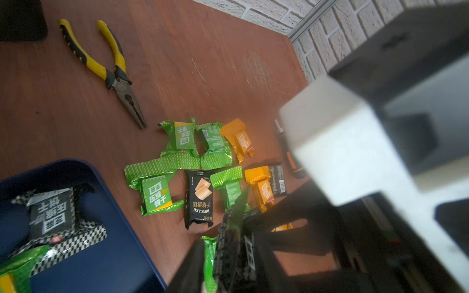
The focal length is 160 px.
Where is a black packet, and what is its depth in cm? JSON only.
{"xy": [199, 208], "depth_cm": 24.8}
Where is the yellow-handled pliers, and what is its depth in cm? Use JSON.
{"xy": [118, 81], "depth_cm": 23.9}
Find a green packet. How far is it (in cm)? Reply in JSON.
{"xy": [217, 158], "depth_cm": 29.7}
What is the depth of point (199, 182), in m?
0.264
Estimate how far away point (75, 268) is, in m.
0.173
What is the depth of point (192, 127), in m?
0.276
